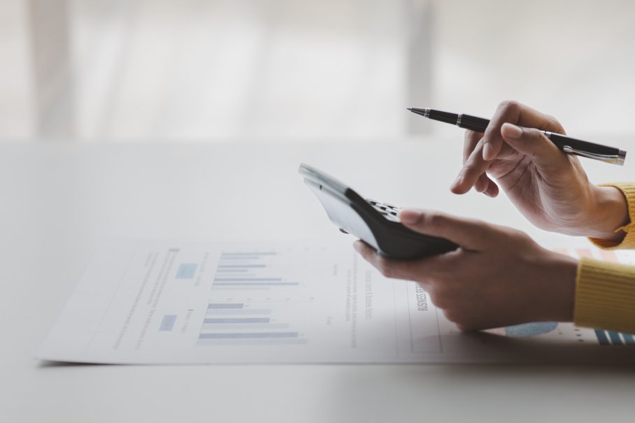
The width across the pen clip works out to 3 mm.
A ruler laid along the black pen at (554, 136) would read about 141 mm.
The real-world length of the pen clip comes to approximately 40 mm.
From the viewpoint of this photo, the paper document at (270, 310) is 735 mm away.
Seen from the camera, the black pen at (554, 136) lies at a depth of 775 mm.
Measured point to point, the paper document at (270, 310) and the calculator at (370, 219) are 103 mm apart.
